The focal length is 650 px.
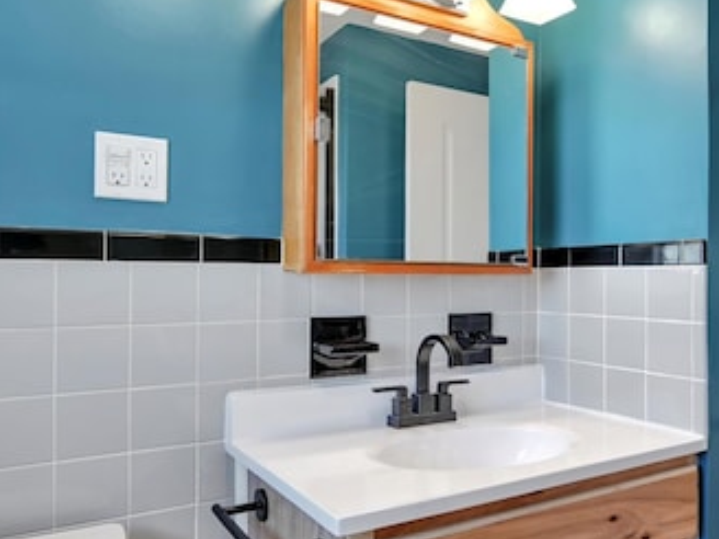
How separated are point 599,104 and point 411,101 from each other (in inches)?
18.6

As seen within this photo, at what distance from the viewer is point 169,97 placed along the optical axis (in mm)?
1323

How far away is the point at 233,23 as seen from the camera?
4.53ft

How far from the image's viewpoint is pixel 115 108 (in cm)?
128

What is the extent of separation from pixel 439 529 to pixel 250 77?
969mm

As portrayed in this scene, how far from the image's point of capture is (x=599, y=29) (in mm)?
1551

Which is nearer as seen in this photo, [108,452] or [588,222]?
[108,452]

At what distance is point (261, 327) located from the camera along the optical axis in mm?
1397

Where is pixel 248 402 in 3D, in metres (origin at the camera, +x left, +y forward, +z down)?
(0.22, 1.34, 0.27)

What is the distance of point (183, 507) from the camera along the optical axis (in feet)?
4.31

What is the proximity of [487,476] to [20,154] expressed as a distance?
98 cm

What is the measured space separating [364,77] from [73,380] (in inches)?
33.5

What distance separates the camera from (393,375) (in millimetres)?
1538

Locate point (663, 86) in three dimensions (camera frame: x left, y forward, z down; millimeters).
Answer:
(-687, 1386, -414)

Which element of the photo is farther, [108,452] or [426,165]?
[426,165]

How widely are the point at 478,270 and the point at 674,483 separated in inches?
25.3

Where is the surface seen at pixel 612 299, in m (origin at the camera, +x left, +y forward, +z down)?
(-0.62, 1.50, 0.07)

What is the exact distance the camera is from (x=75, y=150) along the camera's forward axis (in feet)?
4.10

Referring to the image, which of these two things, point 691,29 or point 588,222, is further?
point 588,222

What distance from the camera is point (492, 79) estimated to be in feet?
5.32

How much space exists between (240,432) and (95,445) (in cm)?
26
